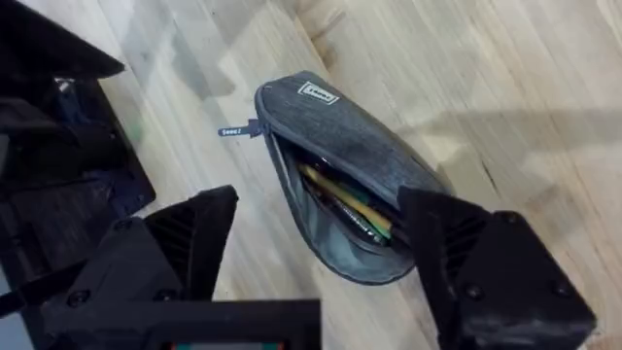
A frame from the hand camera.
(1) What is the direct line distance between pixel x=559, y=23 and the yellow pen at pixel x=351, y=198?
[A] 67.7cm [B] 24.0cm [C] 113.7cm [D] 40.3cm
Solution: [B] 24.0cm
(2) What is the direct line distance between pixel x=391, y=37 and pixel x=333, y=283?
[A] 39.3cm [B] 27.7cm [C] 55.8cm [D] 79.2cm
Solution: [B] 27.7cm
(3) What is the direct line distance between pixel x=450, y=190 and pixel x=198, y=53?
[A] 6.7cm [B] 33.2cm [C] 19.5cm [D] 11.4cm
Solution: [B] 33.2cm
